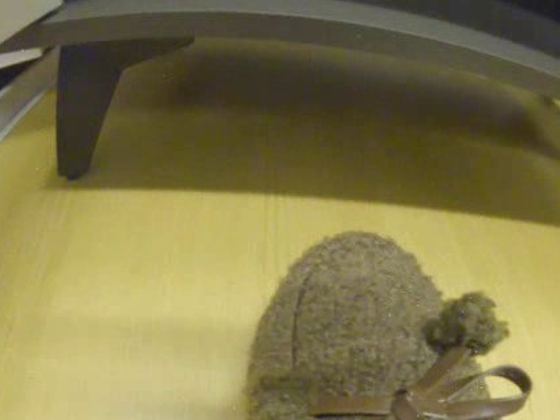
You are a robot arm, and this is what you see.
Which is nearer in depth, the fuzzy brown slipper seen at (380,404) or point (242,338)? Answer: fuzzy brown slipper seen at (380,404)
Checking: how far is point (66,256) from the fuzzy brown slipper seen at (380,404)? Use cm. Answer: 16.1
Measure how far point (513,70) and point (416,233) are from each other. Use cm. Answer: 10.8
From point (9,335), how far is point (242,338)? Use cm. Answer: 10.6
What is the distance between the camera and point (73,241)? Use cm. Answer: 19.1
